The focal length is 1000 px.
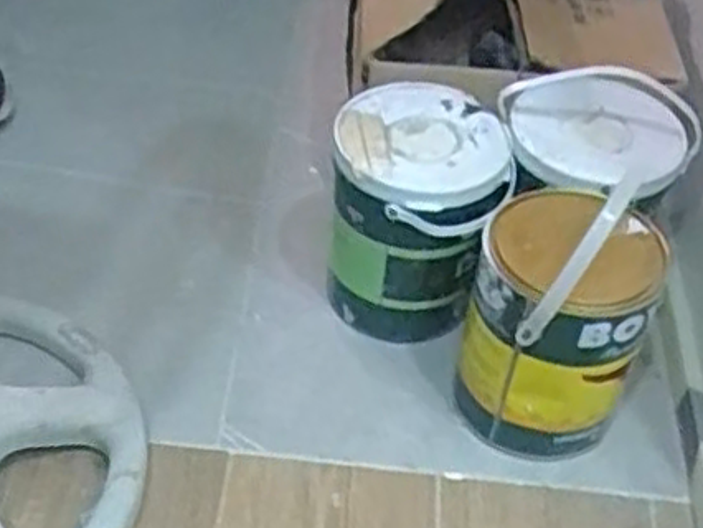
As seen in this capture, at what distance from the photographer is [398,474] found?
97.9 centimetres

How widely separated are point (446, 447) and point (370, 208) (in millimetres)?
250

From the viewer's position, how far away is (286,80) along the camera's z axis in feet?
4.67

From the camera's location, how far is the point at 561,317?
2.839 ft

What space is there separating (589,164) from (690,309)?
229 millimetres

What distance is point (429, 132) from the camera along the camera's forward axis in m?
1.02

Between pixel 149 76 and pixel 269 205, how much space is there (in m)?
0.35

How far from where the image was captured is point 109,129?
4.414 ft

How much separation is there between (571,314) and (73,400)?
469 mm

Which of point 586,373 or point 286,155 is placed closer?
point 586,373

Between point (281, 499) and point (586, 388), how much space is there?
0.31 metres

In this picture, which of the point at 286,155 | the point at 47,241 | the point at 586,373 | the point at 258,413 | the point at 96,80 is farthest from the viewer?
the point at 96,80

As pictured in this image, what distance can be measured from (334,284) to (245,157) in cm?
29.8

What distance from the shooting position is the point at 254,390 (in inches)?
40.78

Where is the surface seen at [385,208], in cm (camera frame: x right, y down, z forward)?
(3.2, -5.2, 96.7)

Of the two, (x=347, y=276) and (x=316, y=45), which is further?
(x=316, y=45)

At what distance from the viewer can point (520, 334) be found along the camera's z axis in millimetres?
885

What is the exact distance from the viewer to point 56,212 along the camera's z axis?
119.4cm

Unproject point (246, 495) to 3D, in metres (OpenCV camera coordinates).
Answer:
(-0.103, 0.228, 0.974)

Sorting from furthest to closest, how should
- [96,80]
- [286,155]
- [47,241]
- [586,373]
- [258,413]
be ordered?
[96,80], [286,155], [47,241], [258,413], [586,373]

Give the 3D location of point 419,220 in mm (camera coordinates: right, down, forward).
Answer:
(64, -41, 955)

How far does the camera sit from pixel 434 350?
3.592 ft

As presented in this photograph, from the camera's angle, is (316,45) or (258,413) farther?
(316,45)
